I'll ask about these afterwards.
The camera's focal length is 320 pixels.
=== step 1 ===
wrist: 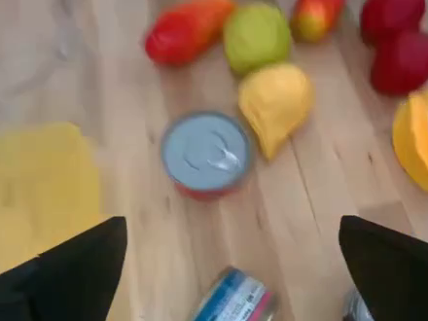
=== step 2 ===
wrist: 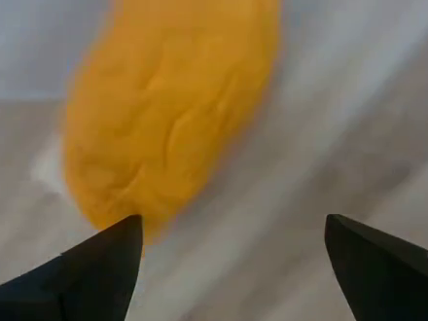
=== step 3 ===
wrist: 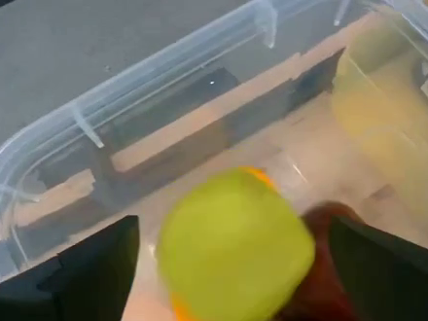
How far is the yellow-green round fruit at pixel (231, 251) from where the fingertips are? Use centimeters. 8.7 cm
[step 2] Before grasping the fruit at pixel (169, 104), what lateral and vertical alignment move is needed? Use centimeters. left 2.4 cm and up 4.0 cm
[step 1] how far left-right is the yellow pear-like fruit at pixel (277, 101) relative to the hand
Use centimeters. right 5.4 cm
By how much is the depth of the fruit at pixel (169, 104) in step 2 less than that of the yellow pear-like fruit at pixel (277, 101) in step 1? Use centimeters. 18.8 cm
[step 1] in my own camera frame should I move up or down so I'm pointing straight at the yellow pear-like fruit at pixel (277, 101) up
